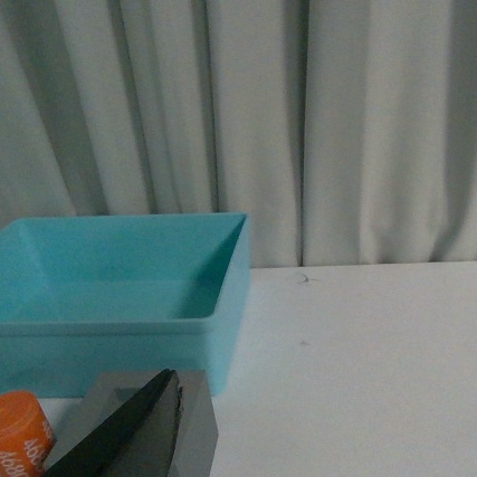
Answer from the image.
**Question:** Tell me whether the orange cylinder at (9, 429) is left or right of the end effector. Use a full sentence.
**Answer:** In the photo, the orange cylinder at (9, 429) is found to the left of the gripper.

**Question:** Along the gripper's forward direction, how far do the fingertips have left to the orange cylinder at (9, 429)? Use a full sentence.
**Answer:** Measured along the approach axis, the fingertips are short of the orange cylinder at (9, 429) by 0.143m.

